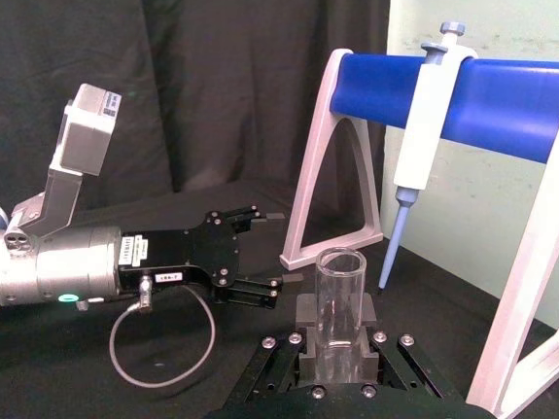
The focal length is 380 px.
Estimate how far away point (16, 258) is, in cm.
27.1
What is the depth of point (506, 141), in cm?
28.4
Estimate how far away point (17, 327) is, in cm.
39.9
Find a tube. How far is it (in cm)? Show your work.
Pixel: (340, 265)
Edge pixels: (317, 315), (361, 315)
Span in pixels = 361 - 317 = 44 px
True span: about 1.6 cm
Distance from the camera = focal length * true span / span in pixels = 380 * 1.6 / 44 = 13.8 cm
